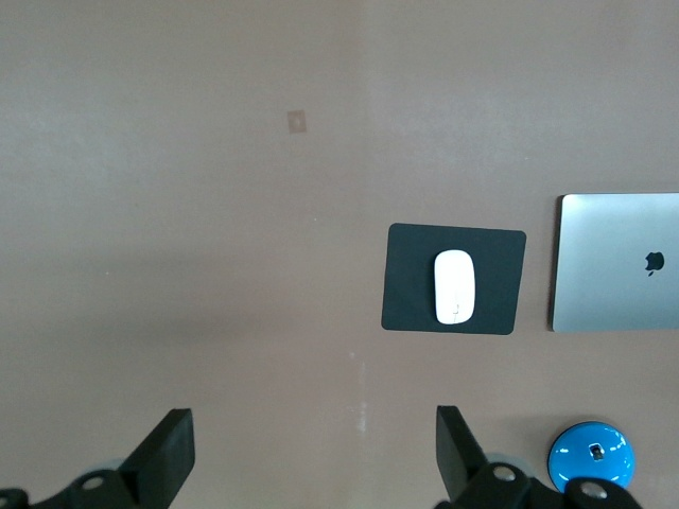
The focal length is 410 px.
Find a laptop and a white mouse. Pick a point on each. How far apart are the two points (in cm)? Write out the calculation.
Laptop: at (616, 283), depth ≈ 62.4 cm
White mouse: at (453, 265), depth ≈ 59.4 cm
Offset across the image ≈ 26.1 cm
Depth offset = 62.4 - 59.4 = 3.0 cm
Straight-line distance = √(offset across the image² + depth offset²) = √(26.1² + 3.0²) = 26.3 cm
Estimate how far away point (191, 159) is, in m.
0.566
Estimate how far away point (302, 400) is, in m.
0.638
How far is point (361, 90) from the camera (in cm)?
56.1
